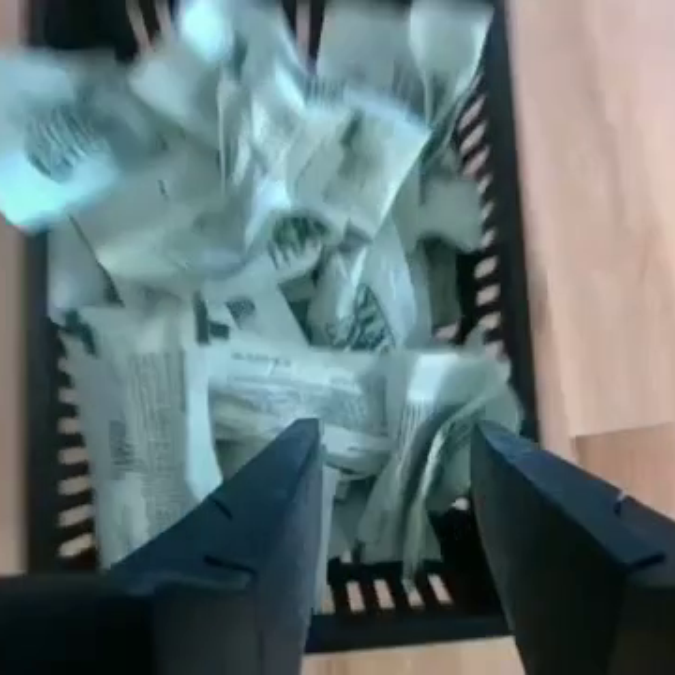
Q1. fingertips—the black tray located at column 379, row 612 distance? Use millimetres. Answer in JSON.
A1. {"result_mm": 53}

